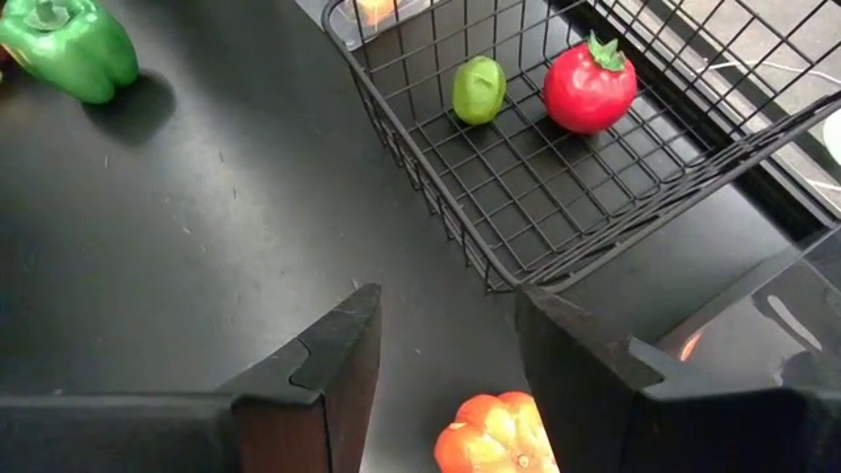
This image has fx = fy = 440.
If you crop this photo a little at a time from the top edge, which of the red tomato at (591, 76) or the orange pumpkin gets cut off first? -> The red tomato.
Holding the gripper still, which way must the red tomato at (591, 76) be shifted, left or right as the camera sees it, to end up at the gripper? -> Left.
